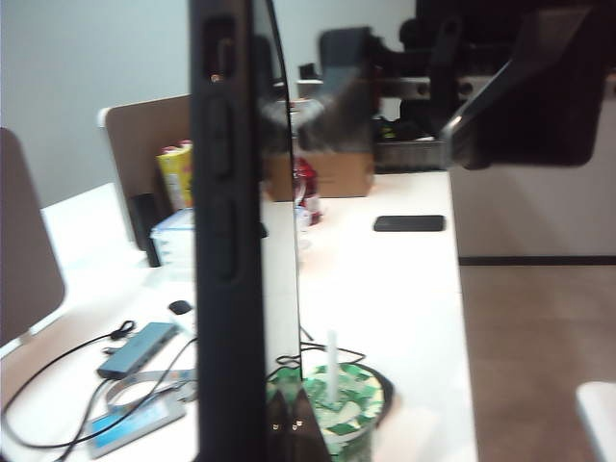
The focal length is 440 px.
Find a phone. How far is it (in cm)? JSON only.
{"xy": [398, 223], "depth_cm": 104.2}
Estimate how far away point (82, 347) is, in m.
0.70
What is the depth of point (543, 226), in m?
2.27
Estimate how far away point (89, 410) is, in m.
0.55
